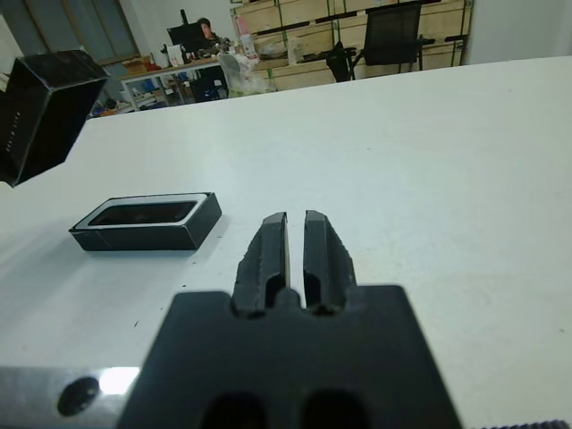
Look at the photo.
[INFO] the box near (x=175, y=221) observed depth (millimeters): 199
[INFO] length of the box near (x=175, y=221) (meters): 0.117
